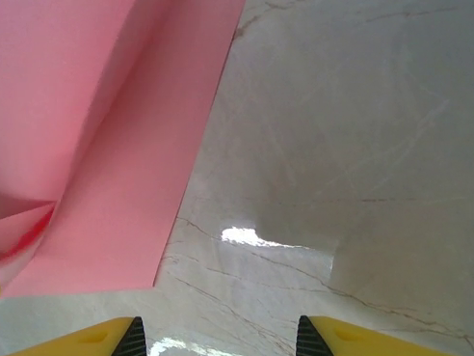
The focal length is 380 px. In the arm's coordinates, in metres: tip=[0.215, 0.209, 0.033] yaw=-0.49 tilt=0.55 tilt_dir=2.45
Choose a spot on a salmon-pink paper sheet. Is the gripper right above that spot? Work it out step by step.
Salmon-pink paper sheet: pixel (87, 61)
Going straight down, the gripper lands at: (262, 284)
Offset right in the image ≈ -0.062 m
Offset up in the image ≈ 0.063 m
Image right, in the arm's axes = (cos(yaw), sin(yaw)) = (cos(-0.49), sin(-0.49)) = (0.882, -0.471)
Image up, in the arm's axes = (-sin(yaw), cos(yaw)) = (0.471, 0.882)
Move = offset right × image right + offset up × image up = -0.062 × (0.882, -0.471) + 0.063 × (0.471, 0.882) = (-0.025, 0.085) m
New position = tip + move = (0.215, 0.209) + (-0.025, 0.085) = (0.190, 0.294) m
Distance to move = √((-0.025)² + 0.085²) = 0.089 m
Lined up (within 0.02 m)? 0.089 ≥ 0.02, so no
